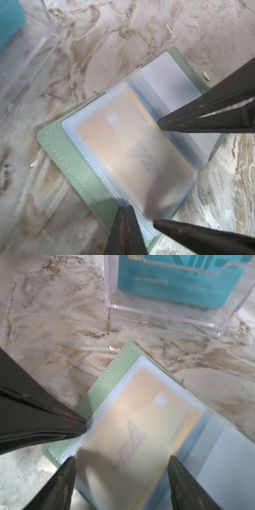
how far should the hand go to the side and up or down to be in front of the tan-gold card @ (x=141, y=414)
Report lengths in mm.
right by 15 mm, then up by 21 mm
Which is closer to the hand's fingertips, the card holder @ (x=108, y=381) or the sleeve @ (x=240, y=467)?
the card holder
Tell me which way, left or right, the TCP should go for the teal card @ (x=174, y=292).
right
